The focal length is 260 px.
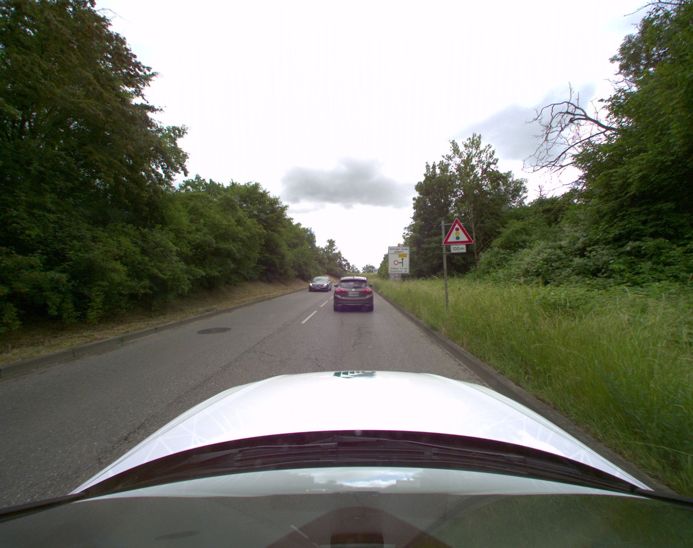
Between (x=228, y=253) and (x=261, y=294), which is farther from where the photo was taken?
(x=261, y=294)

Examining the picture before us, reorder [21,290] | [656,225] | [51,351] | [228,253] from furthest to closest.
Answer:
[228,253] → [656,225] → [21,290] → [51,351]

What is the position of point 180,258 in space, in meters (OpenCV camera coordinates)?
(-7.24, -0.60, 10.99)

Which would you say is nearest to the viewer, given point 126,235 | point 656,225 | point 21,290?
point 21,290

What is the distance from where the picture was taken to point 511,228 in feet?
59.4

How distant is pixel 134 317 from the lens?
27.2 ft

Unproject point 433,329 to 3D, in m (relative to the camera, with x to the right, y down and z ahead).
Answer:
(2.12, 1.45, 6.71)

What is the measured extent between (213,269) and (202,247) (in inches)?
43.2

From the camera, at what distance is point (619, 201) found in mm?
9932

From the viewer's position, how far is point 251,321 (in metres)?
8.75

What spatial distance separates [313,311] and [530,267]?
1046 centimetres

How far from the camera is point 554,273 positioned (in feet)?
36.9

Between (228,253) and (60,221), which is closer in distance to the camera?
(60,221)

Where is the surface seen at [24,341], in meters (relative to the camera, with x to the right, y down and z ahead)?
(-6.90, 1.44, 5.48)

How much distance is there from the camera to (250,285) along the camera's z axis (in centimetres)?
1972

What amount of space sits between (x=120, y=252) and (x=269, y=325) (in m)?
4.42

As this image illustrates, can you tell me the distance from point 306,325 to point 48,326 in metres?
6.17

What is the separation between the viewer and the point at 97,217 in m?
8.75

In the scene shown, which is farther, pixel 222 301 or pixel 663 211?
pixel 222 301

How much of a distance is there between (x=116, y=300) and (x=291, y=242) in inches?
997

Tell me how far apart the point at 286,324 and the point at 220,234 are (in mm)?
6942

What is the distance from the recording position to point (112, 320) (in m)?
7.58

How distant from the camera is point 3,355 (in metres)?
4.58
